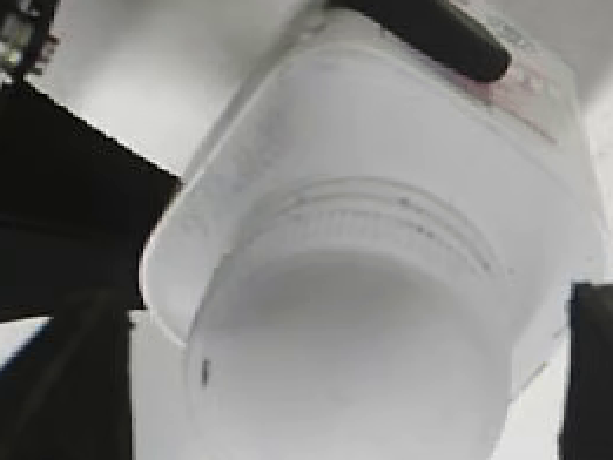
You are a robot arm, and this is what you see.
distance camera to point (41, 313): 18.6 cm.
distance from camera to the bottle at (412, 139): 15.1 cm.
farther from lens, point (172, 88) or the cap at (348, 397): Point (172, 88).
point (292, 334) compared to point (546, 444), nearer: Point (292, 334).
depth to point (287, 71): 15.6 cm.
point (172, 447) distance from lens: 29.3 cm.
